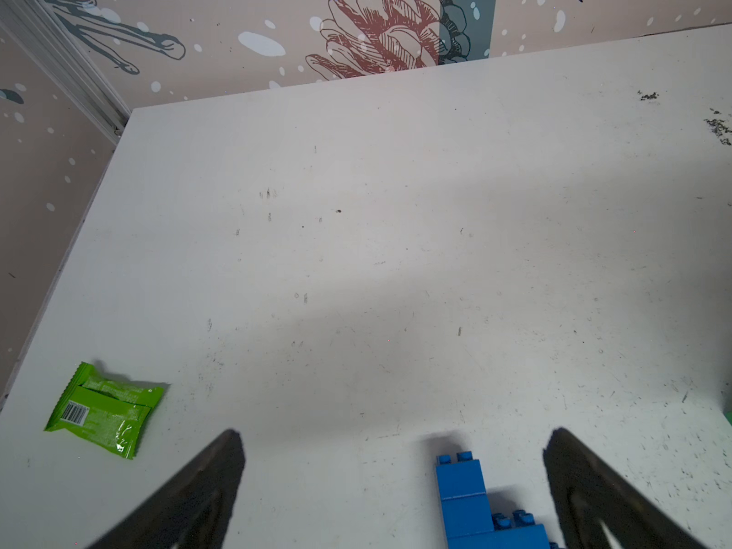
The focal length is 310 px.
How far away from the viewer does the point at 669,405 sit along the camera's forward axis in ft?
0.77

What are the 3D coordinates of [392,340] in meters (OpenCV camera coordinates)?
(0.026, 0.058, 0.293)

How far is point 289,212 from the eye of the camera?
38.4 cm

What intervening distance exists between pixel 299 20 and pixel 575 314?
1.718 feet

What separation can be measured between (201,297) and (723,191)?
59.2 centimetres

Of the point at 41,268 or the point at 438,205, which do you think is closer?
the point at 438,205

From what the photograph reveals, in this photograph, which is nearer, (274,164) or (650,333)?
(650,333)

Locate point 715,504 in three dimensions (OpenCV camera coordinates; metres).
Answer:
(0.254, 0.156, 0.205)

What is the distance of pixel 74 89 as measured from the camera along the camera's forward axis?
49.2 cm

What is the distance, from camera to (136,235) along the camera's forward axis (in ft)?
1.30

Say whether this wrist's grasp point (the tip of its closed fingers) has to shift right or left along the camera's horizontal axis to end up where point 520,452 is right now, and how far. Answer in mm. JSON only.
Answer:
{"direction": "right", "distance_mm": 115}

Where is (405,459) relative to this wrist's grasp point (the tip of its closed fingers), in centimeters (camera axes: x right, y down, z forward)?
(2.4, 9.0, 15.2)

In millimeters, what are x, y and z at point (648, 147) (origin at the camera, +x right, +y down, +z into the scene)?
(359, -151, 358)

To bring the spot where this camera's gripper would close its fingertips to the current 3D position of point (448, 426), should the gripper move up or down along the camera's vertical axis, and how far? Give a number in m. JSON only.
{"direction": "down", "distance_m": 0.070}

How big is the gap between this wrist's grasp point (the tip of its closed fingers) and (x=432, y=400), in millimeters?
184

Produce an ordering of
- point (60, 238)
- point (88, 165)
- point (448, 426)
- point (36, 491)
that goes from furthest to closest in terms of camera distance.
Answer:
point (88, 165) → point (60, 238) → point (36, 491) → point (448, 426)

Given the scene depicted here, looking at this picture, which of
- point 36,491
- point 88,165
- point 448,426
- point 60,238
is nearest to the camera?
point 448,426

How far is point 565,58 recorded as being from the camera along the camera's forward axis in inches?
18.02

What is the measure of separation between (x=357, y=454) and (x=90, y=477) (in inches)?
8.76

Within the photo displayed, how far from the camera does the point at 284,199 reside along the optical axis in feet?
1.29

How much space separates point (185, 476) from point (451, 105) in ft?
1.59

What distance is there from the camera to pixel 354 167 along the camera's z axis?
405 millimetres

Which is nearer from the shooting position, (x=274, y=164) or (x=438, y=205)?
(x=438, y=205)

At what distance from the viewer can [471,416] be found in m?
0.25

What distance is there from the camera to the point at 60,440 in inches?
11.64

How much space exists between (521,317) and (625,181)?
22.0cm

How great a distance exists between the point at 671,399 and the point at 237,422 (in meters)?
0.37
